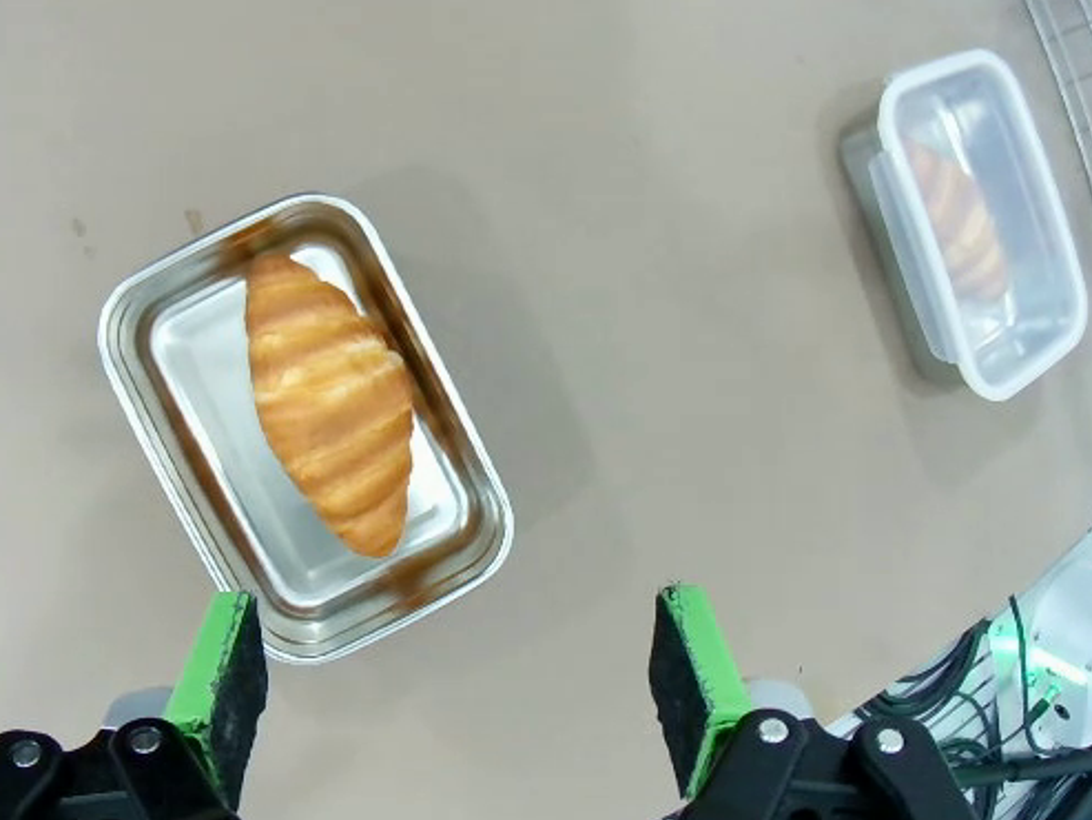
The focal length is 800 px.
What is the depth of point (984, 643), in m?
0.599
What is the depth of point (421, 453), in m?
0.387
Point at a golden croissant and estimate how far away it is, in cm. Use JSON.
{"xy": [331, 402], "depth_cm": 33.7}
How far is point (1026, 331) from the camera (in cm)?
41.0
